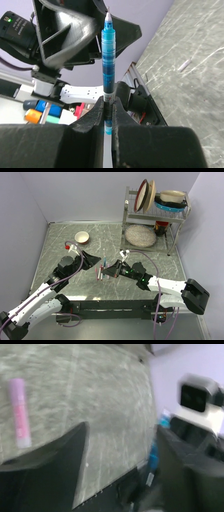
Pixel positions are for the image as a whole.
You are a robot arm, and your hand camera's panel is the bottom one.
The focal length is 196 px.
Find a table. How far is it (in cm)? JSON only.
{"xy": [95, 374], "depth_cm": 51.7}
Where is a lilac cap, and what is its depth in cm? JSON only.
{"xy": [18, 390], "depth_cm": 32.0}
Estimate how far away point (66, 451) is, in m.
0.099
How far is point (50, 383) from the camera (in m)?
0.397
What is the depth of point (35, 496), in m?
0.067
